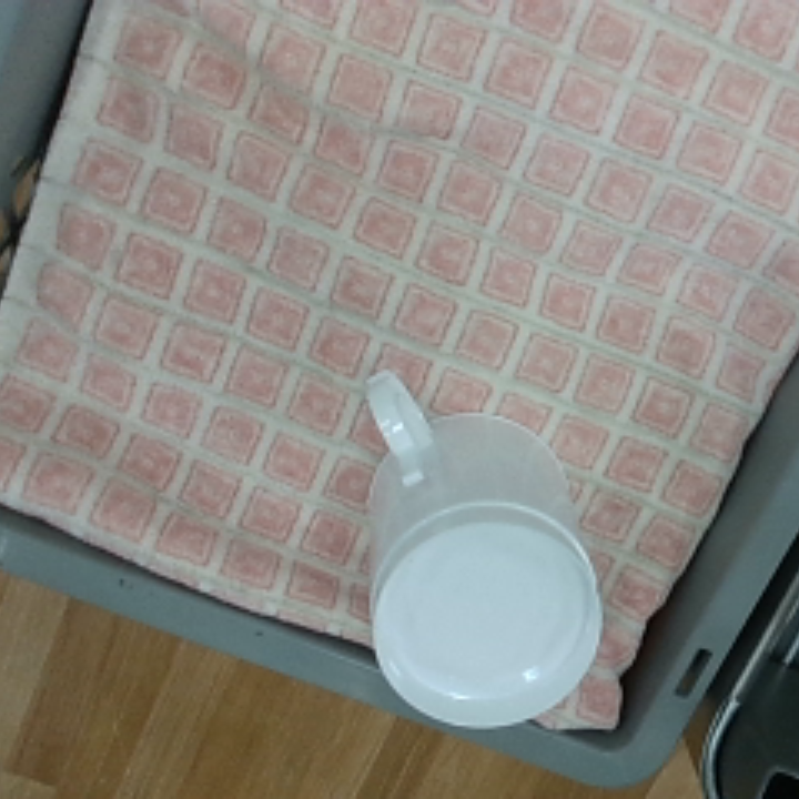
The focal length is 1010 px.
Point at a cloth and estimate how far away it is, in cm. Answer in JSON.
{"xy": [577, 214], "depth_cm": 33.5}
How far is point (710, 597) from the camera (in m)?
0.355
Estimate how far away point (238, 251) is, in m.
0.337
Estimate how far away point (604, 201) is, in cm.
33.4
